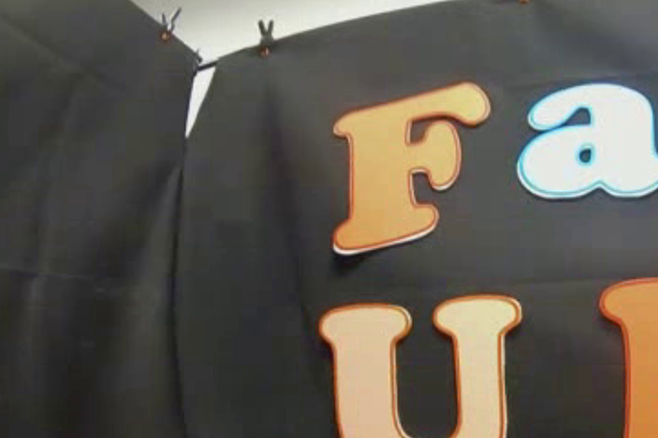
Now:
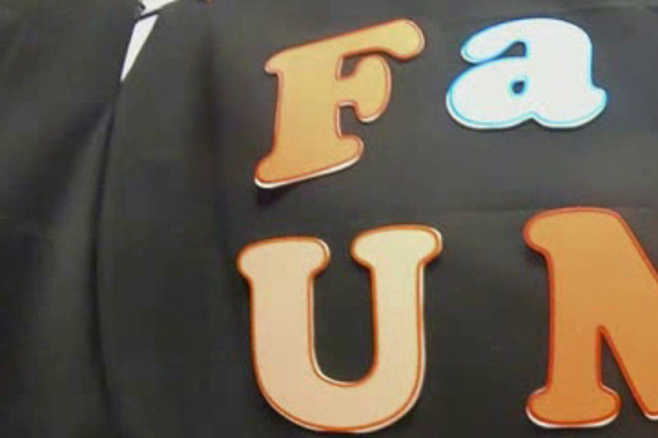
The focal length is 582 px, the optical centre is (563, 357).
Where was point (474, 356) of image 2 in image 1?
[553, 418]
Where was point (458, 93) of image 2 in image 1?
[528, 162]
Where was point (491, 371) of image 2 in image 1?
[569, 432]
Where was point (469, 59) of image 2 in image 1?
[535, 126]
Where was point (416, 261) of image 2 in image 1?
[497, 331]
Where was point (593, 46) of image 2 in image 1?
[654, 113]
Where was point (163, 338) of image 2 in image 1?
[243, 396]
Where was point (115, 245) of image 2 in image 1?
[192, 304]
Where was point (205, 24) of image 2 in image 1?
[265, 80]
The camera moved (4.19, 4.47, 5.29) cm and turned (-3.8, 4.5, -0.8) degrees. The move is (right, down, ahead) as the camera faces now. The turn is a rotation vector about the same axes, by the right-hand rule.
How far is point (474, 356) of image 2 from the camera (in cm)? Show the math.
In image 1: (553, 418)
Lens distortion: too large to triangulate
Estimated depth: about 79.2 cm
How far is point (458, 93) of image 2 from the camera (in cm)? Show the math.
In image 1: (528, 162)
Lens distortion: too large to triangulate
Estimated depth: about 79.7 cm
